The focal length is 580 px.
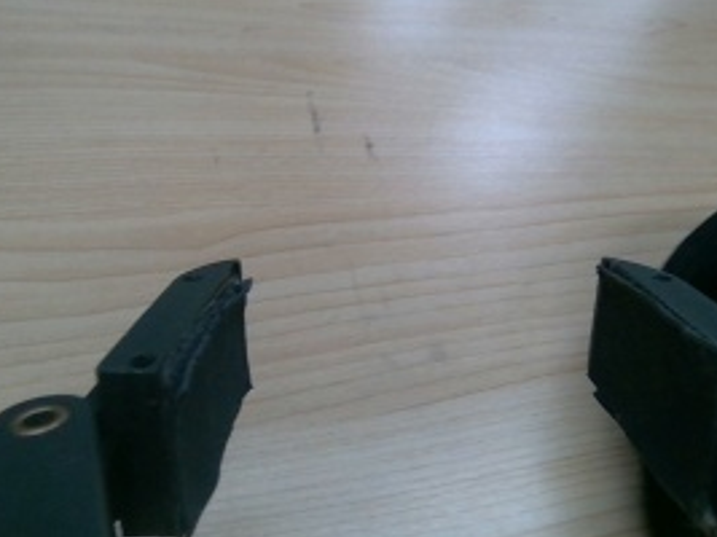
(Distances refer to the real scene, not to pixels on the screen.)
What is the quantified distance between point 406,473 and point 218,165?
0.444 feet

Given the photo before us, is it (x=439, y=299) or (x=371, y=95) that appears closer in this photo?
(x=439, y=299)

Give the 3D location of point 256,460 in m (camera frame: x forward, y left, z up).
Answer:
(0.156, 0.027, -0.051)

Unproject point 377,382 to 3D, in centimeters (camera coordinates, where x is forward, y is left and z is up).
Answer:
(17.7, -0.6, -3.5)

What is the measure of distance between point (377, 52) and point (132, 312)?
189mm

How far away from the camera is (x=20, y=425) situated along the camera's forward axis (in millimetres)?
67

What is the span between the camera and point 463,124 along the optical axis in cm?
27.0

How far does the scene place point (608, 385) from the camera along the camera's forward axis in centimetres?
10.0

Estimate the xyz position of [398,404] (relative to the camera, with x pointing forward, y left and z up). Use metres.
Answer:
(0.173, -0.012, -0.040)

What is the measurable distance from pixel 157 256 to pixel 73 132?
7.3cm

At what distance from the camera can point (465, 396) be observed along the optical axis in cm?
17.8

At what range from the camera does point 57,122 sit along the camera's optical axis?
22.8cm

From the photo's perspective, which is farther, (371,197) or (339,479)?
(371,197)

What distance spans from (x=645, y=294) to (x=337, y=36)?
25.3 centimetres

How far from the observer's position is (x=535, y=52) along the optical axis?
1.071 feet

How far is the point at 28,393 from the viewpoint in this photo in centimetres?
15.8

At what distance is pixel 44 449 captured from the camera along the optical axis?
6.2 centimetres

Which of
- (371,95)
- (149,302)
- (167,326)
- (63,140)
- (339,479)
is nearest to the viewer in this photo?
(167,326)

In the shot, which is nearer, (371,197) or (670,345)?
(670,345)

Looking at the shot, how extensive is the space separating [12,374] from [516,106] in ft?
0.792

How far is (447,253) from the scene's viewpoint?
21.6 centimetres

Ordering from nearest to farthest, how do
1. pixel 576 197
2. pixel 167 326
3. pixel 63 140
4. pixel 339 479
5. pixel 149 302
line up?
1. pixel 167 326
2. pixel 339 479
3. pixel 149 302
4. pixel 63 140
5. pixel 576 197
